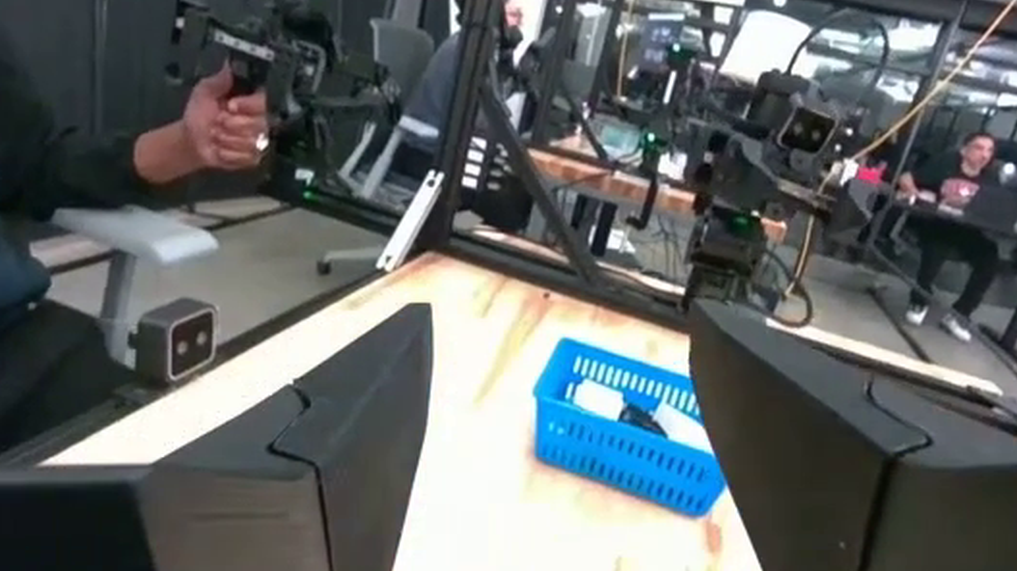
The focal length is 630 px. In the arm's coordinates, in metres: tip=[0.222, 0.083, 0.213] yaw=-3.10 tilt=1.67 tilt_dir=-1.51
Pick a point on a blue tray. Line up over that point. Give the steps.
Blue tray: at (589, 444)
Going straight down, the gripper lands: below the picture
Gap right in the picture: about 0.081 m
Gap up in the picture: about 0.286 m
Picture right, in the arm's axes = (cos(yaw), sin(yaw)) = (cos(-3.10), sin(-3.10)) = (-0.999, -0.042)
Picture up, in the arm's axes = (-sin(yaw), cos(yaw)) = (0.042, -0.999)
Move = gap right * picture right + gap up * picture up = 0.081 * (-0.999, -0.042) + 0.286 * (0.042, -0.999) = (-0.069, -0.289) m
Target = tip + move = (0.222, 0.083) + (-0.069, -0.289) = (0.153, -0.206) m
Distance to move = sqrt((-0.069)^2 + (-0.289)^2) = 0.297 m
Already lined up (within 0.02 m)? 0.297 >= 0.02, so no
